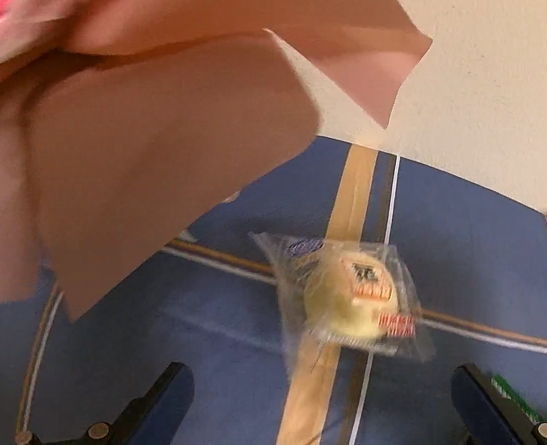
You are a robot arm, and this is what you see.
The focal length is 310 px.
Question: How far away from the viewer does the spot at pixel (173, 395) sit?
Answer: 86 millimetres

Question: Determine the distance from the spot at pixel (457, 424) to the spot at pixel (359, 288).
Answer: 123 millimetres

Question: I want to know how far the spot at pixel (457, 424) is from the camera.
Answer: 142 millimetres

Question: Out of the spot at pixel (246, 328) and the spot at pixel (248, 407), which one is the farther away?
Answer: The spot at pixel (246, 328)

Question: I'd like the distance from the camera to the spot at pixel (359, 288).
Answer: 152 millimetres

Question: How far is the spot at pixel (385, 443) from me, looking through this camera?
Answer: 141 millimetres

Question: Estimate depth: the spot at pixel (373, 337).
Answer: 149 millimetres

